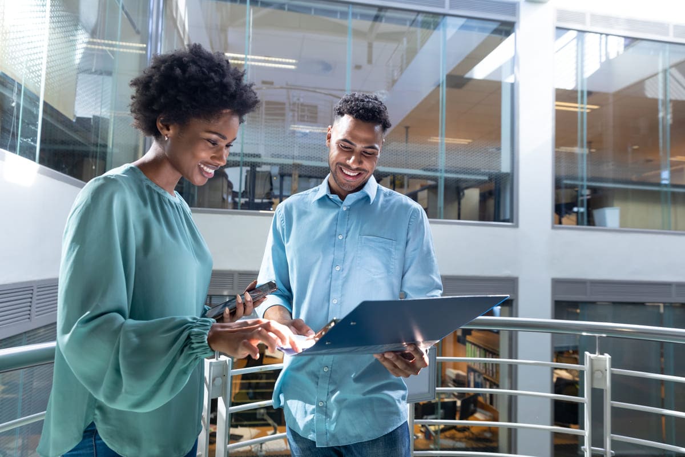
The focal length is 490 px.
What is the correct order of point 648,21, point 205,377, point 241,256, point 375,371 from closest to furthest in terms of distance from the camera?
1. point 375,371
2. point 205,377
3. point 241,256
4. point 648,21

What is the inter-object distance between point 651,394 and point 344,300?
271 inches

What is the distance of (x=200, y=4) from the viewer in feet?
20.0

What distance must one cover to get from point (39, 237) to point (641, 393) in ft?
23.0

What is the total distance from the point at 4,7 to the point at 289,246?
8.75ft

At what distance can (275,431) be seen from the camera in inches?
236

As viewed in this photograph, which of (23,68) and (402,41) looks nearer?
(23,68)

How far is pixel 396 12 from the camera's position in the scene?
21.3 ft

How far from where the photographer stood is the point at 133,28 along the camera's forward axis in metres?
5.22

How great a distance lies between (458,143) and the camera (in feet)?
21.7

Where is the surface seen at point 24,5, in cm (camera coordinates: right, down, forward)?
(-198, -139, 308)

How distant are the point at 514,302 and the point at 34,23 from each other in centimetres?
580

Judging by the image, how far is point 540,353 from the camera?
637 cm

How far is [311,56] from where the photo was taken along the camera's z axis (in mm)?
6309

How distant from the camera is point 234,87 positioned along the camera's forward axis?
959 millimetres

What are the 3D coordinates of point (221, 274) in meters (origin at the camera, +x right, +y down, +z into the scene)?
(-1.42, 0.54, 5.83)

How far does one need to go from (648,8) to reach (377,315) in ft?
26.6

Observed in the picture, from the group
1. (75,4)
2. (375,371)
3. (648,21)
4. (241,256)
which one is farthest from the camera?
(648,21)

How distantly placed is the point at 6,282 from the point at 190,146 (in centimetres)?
280

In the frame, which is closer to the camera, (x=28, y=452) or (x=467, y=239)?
(x=28, y=452)

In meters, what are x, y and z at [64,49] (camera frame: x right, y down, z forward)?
(-2.08, -1.34, 3.70)

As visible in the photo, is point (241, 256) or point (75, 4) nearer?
point (75, 4)

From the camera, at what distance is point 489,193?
6602 millimetres
